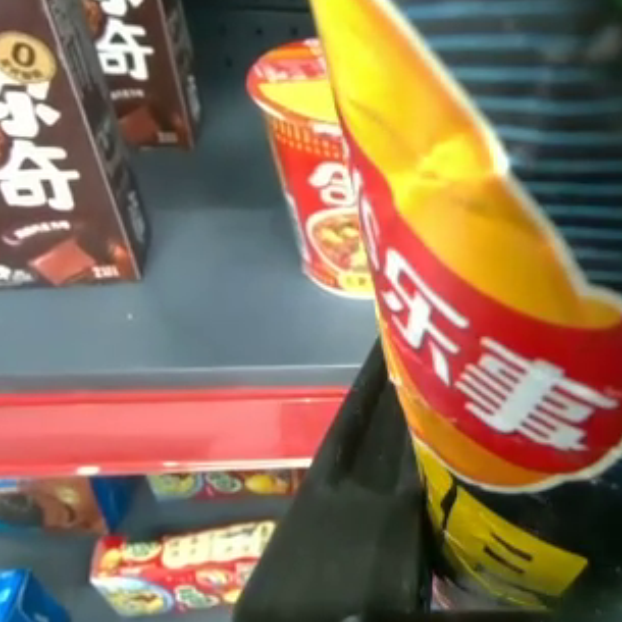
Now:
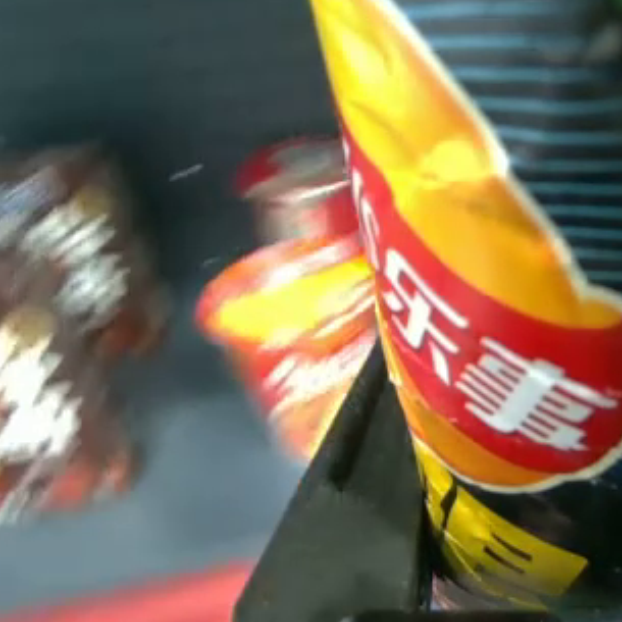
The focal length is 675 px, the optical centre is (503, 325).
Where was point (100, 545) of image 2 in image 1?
[97, 328]
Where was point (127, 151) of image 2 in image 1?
out of view
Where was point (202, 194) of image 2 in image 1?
out of view
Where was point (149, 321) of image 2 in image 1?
[186, 107]
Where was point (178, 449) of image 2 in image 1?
[197, 248]
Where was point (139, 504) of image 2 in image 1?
[146, 295]
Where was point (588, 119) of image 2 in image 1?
on the gripper
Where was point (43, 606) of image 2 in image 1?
[25, 378]
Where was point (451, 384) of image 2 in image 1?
on the gripper
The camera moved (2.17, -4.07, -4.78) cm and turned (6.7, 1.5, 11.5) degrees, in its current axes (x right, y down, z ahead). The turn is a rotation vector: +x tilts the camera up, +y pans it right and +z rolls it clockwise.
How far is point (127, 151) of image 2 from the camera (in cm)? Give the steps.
Match in image 1: out of view, so can't triangulate
Depth by eye ≈ 48.7 cm
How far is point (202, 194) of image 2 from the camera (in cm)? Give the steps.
Match in image 1: out of view, so can't triangulate
Depth by eye ≈ 52.2 cm
